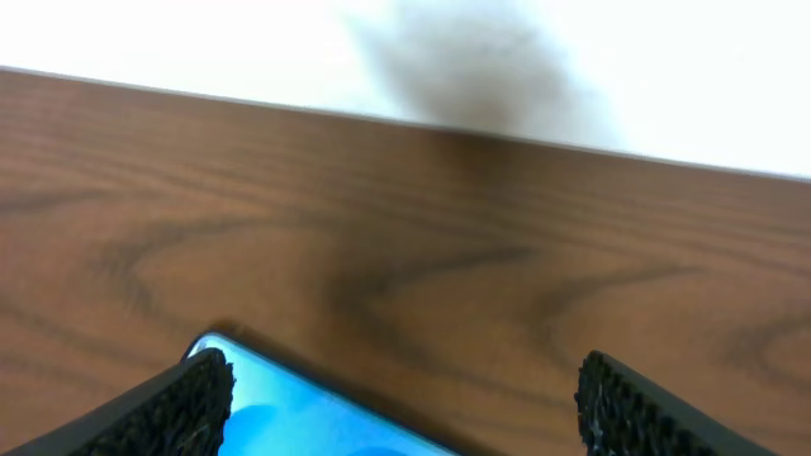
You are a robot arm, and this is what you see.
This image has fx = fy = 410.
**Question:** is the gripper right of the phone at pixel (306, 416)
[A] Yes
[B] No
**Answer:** [A] Yes

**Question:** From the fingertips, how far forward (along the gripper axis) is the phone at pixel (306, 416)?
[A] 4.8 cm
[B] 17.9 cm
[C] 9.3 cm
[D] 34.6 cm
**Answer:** [A] 4.8 cm

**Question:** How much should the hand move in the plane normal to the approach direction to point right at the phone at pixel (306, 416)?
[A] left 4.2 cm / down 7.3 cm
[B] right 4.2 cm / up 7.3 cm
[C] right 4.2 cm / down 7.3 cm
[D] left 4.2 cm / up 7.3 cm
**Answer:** [A] left 4.2 cm / down 7.3 cm

